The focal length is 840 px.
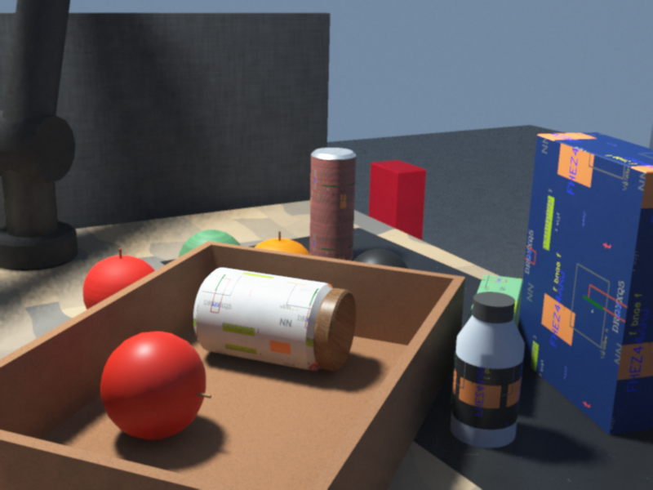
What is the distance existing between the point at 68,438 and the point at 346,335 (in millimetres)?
243

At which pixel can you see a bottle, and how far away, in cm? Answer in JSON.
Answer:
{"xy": [487, 373], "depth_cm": 60.1}

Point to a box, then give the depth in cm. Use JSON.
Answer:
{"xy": [592, 277], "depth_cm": 64.7}

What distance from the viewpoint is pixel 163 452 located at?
0.597m

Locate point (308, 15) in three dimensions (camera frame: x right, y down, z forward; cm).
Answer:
(-2.7, -33.9, 124.4)

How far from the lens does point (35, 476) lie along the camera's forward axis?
0.472 meters

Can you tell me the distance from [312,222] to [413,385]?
0.425 m

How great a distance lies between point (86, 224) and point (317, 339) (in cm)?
58.5

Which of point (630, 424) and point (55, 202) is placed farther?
point (55, 202)

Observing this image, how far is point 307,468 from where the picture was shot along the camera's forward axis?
582 millimetres

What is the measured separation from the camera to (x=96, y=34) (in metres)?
1.100

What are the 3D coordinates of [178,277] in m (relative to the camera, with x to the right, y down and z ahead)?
(-0.137, 0.030, 0.774)

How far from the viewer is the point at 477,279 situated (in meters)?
0.969

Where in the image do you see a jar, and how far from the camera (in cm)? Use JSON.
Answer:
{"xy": [275, 319], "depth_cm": 69.7}

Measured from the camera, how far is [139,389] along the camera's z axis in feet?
1.884

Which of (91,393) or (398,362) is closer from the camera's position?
(398,362)

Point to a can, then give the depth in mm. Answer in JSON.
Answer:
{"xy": [332, 202], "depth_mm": 978}

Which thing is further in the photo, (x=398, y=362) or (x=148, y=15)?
(x=148, y=15)

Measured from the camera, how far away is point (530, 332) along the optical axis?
2.447 ft

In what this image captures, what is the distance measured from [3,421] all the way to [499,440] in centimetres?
35.1

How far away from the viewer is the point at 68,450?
1.525 ft
